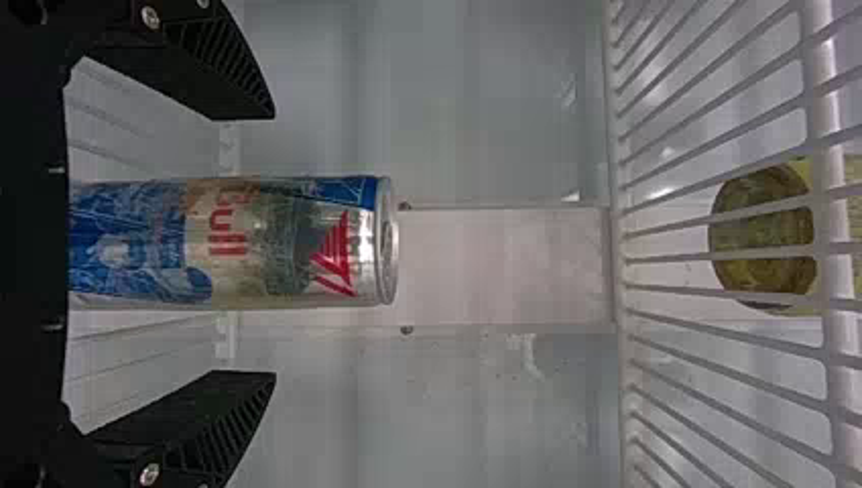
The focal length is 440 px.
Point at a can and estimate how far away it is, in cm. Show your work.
Pixel: (216, 242)
Edge pixels: (233, 177), (233, 308)
Size in the image = 308 − 177 = 131 px
True size ≈ 4.9 cm
Distance = focal length × true size / size in the image = 440 × 4.9 / 131 = 16.5 cm
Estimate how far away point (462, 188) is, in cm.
33.0
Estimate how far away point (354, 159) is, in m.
0.34
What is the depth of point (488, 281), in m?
0.32
